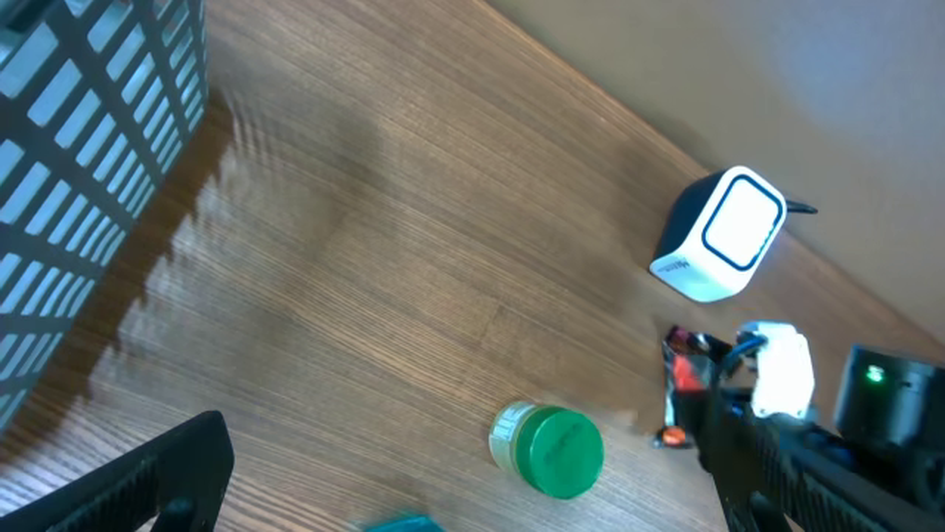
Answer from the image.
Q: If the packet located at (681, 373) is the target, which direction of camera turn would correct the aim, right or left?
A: right
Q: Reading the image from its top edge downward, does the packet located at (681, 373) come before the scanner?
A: no
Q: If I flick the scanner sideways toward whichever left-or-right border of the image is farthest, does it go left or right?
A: left
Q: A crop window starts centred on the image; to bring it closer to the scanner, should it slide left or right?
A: right
